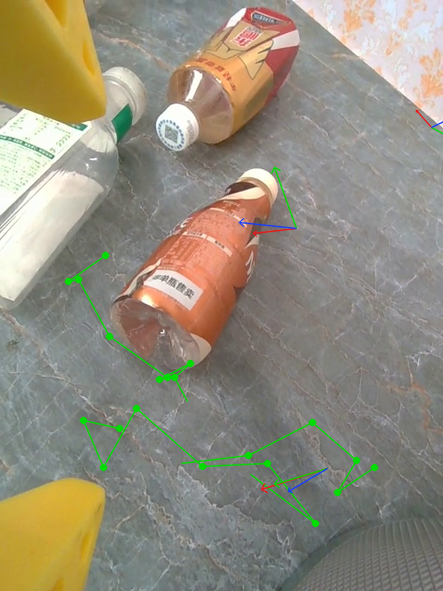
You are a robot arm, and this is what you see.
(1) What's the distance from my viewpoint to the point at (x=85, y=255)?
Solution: approximately 9.8 inches
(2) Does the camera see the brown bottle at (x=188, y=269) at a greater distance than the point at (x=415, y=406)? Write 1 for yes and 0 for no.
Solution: 0
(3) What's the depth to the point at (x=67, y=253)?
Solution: approximately 9.8 inches
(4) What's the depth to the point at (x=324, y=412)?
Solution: approximately 8.7 inches
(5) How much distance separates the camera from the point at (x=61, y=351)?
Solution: approximately 8.4 inches
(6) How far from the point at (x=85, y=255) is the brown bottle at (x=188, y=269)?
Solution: approximately 4.1 inches
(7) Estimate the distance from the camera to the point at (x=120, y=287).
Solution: approximately 9.5 inches
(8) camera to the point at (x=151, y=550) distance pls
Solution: approximately 6.9 inches
